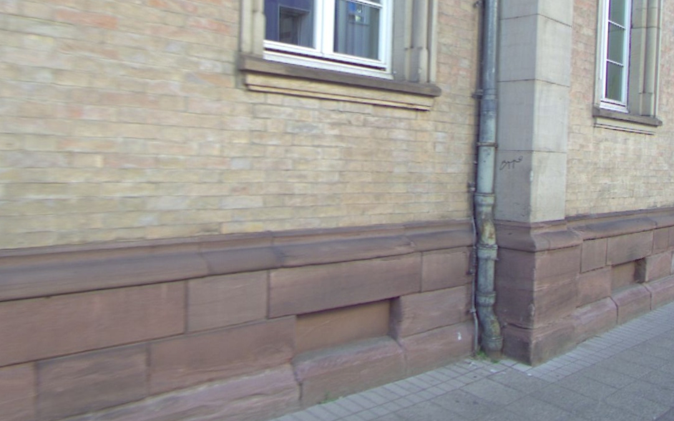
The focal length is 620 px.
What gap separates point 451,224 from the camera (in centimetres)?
438

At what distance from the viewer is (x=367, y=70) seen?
3.63m

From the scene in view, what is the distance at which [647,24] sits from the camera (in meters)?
6.20

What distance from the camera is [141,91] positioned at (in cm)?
278

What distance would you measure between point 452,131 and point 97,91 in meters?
2.51

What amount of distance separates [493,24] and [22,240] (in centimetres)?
334

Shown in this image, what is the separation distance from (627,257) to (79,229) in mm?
4735

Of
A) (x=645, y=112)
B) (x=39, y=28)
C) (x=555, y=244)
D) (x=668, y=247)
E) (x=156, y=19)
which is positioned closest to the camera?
(x=39, y=28)

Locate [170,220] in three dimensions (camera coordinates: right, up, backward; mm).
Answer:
(-792, -44, -2918)

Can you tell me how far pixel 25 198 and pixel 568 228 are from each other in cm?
369

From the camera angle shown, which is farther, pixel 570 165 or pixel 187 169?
pixel 570 165

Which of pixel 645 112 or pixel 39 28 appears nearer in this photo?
pixel 39 28

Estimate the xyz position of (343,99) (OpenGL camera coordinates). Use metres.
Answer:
(0.04, 0.63, -3.61)

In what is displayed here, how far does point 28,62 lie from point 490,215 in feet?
10.3

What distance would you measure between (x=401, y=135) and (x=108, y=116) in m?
1.94

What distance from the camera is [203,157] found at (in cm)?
304

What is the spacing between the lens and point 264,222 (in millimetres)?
3306

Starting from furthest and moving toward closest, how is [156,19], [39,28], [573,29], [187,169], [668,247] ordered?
1. [668,247]
2. [573,29]
3. [187,169]
4. [156,19]
5. [39,28]

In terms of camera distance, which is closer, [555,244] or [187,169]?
[187,169]

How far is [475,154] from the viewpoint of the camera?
452 centimetres

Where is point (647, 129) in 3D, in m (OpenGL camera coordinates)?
(3.00, 0.76, -6.13)

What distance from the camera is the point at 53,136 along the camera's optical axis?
8.28 feet

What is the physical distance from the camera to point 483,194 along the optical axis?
4.46 meters
